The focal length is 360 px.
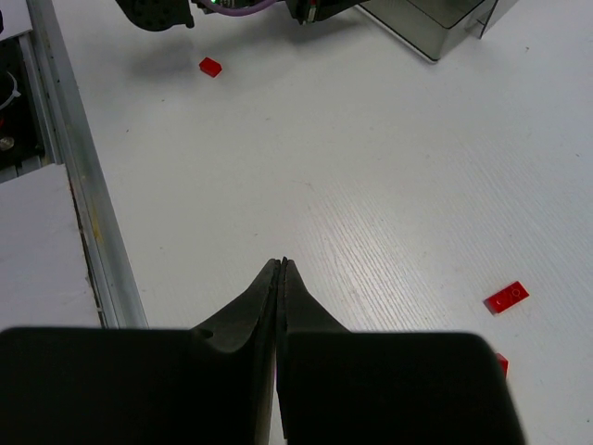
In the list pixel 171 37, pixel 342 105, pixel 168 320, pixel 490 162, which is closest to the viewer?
pixel 168 320

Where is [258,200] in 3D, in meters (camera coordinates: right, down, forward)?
(-0.042, -0.030, 0.395)

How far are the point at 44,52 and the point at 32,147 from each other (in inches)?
6.50

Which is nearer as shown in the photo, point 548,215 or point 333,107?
point 548,215

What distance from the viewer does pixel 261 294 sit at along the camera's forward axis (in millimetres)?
105

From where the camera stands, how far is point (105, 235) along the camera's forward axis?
1.296 ft

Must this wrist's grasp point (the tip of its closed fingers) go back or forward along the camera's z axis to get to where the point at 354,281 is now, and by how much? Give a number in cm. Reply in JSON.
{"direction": "forward", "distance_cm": 20.8}

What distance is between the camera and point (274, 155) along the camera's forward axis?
41.3cm

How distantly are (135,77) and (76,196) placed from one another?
0.175m

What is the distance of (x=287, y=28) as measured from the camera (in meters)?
0.480

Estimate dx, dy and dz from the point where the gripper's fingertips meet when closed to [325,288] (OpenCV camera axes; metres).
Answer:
(0.035, 0.043, 0.207)

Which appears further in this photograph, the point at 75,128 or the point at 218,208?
the point at 75,128

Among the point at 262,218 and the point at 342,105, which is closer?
the point at 262,218

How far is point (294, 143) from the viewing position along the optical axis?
41.7 centimetres

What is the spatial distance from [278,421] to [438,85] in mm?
452

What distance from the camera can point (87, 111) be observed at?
0.456m

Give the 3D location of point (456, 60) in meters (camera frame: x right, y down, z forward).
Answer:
(0.196, -0.206, 0.442)

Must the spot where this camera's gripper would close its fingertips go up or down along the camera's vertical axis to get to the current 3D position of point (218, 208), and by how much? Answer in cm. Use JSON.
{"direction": "up", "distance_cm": 3.8}

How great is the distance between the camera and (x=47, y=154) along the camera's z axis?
43.6 centimetres

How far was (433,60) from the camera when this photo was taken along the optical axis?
43.9 cm

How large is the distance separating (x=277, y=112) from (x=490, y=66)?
0.868ft

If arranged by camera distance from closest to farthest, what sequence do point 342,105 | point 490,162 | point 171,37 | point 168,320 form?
point 168,320 → point 490,162 → point 342,105 → point 171,37

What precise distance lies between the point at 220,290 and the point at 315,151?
0.184m

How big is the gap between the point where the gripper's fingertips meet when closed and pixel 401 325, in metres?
0.230

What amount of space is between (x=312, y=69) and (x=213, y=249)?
25.7cm

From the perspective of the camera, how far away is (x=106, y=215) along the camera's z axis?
0.403m

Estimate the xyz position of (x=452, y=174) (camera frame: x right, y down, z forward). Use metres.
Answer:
(0.168, -0.057, 0.389)
